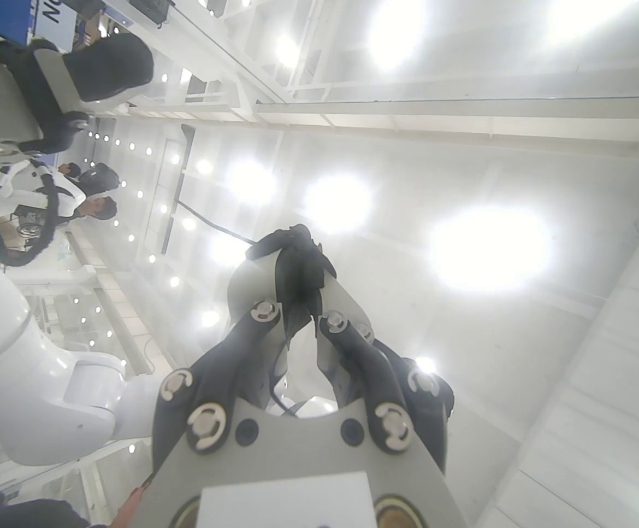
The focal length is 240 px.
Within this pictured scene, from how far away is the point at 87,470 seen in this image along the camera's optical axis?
5622mm

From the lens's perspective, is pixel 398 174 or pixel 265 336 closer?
pixel 265 336

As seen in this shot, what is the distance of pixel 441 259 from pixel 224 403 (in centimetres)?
535.0

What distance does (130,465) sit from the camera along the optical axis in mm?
5763

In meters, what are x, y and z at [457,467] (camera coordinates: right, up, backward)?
(2.611, -3.869, -4.922)

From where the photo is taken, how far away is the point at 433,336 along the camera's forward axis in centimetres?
504.4

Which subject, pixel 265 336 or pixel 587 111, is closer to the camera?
pixel 265 336

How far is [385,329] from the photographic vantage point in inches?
210.89

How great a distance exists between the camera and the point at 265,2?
15.936ft

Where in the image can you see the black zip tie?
(224, 230)

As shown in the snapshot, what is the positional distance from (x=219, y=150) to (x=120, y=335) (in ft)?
19.413

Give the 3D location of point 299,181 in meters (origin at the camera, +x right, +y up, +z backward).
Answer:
(-0.508, 2.010, -5.806)

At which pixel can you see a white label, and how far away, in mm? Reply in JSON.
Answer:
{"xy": [282, 509], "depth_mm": 47}

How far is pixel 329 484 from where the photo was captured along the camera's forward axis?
51mm

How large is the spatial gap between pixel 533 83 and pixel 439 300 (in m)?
3.608

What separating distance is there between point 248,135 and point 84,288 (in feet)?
23.413

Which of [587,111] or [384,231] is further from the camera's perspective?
[384,231]

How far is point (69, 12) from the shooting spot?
3626 millimetres

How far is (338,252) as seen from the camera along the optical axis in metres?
5.591
